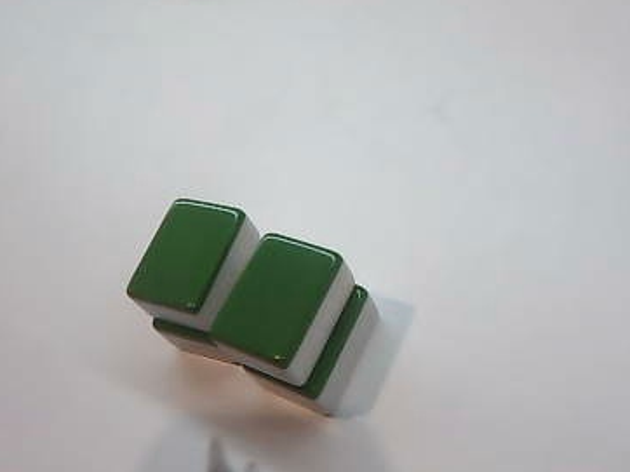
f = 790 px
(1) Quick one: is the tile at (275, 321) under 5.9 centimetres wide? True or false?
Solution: True
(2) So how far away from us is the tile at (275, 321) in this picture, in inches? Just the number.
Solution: 10.2
